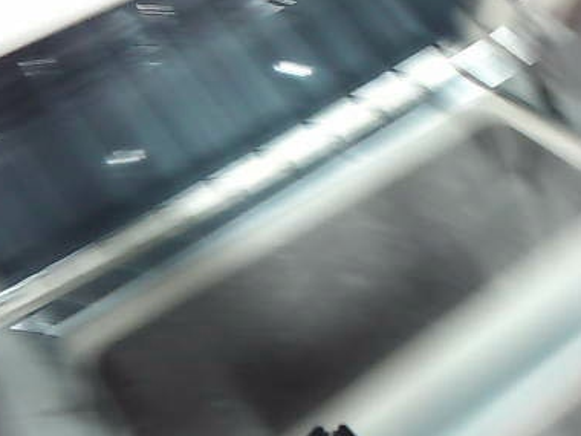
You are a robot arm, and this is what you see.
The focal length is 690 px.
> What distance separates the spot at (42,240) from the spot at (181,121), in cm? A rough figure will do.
9
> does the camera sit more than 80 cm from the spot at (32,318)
nope
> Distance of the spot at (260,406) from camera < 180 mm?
nope
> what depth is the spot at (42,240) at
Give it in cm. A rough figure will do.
34
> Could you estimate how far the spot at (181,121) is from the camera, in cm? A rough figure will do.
37
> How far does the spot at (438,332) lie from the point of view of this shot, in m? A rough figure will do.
0.35
